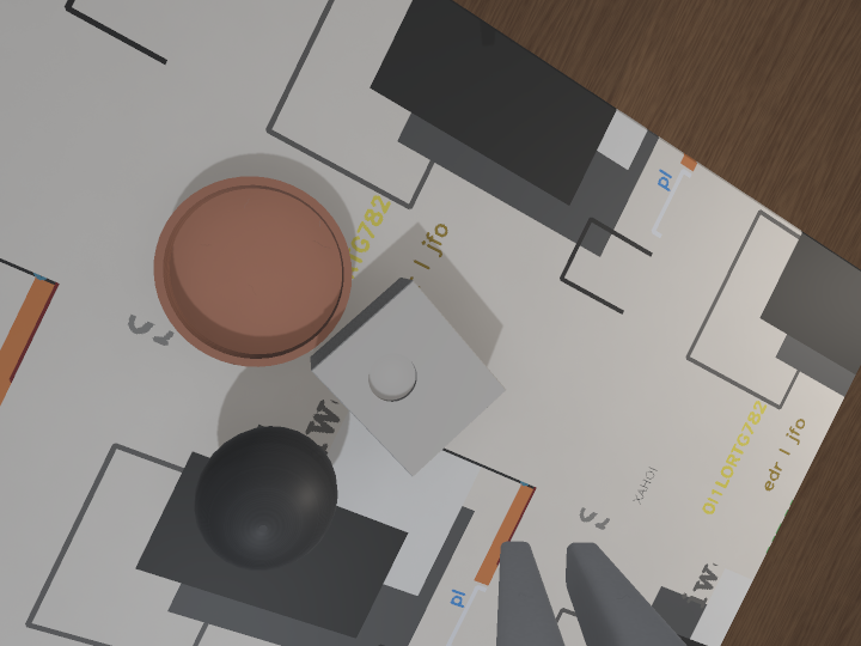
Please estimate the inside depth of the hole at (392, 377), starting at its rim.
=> approximately 0.3 cm
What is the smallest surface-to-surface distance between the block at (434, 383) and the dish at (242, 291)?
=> approximately 0.4 cm
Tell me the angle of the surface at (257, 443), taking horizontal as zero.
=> approximately 70 degrees
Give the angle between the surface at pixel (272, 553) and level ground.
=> approximately 25 degrees
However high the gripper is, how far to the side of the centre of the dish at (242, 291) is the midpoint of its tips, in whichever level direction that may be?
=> approximately 8.7 cm
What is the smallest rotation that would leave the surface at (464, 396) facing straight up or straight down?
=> approximately 0 degrees
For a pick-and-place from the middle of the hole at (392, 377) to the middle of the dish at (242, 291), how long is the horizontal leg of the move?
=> approximately 8.2 cm
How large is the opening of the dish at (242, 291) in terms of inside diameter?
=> approximately 8.5 cm
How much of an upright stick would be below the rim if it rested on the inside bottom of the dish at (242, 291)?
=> approximately 1.2 cm
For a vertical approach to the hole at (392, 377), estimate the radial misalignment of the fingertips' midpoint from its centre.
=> approximately 0.6 cm
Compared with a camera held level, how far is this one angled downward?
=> approximately 76 degrees
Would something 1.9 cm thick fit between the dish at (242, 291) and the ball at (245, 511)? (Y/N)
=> Y
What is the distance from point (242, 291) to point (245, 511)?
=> approximately 10.9 cm
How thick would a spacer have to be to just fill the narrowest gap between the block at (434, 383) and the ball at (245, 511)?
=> approximately 2.4 cm
